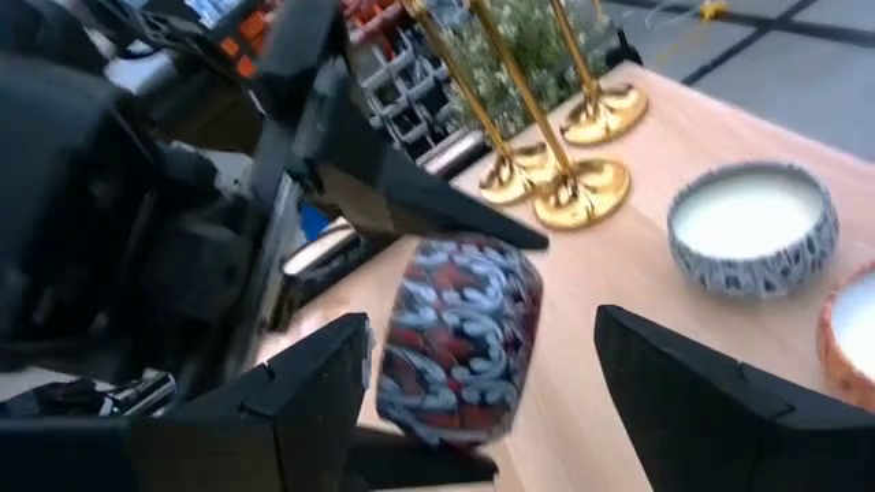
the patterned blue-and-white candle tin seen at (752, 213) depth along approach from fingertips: 9 cm.
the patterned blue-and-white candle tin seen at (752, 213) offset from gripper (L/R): 13 cm right.
